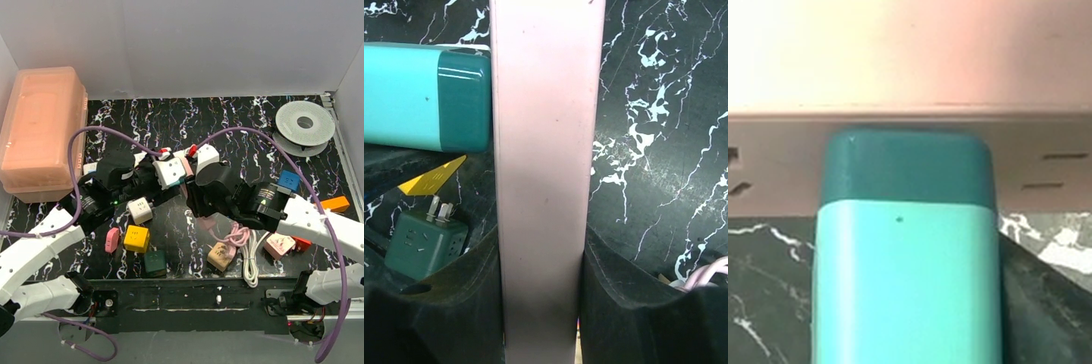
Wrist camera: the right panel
(1) distance camera the socket located at (822, 69)
Measure in meters. A rough figure will do. Use a full sentence.
Solution: Seen from the camera, the socket located at (822, 69) lies at a depth of 0.12 m.
(2) How far is the point at (805, 66) from me, looking through this camera, in meters? A rough figure will do. Use a full sentence.
Solution: The estimated depth of the point at (805, 66) from the camera is 0.12 m.
(3) From this vantage point, how far off is the teal plug located at (906, 286), in meters? A rough figure will do. Use a full sentence.
Solution: By my estimate, the teal plug located at (906, 286) is 0.11 m from the camera.
(4) Can you tell if the point at (889, 153) is more than 0.2 m away from the camera?
Solution: no
(5) Can you tell how far the point at (775, 281) is from the camera, in meters? A rough figure will do. Use a full sentence.
Solution: In camera coordinates, the point at (775, 281) has a depth of 0.42 m.
(6) ok so the point at (826, 294) and the point at (1011, 176), which one is further away from the camera in this shot
Use a full sentence.
Solution: Looking at the point at (826, 294) and the point at (1011, 176), the one further back is the point at (1011, 176).
(7) Give me the range from the camera to the point at (986, 36). Measure in meters. A rough figure will do. Tell me briefly.
Solution: The depth at the point at (986, 36) is 0.13 m.
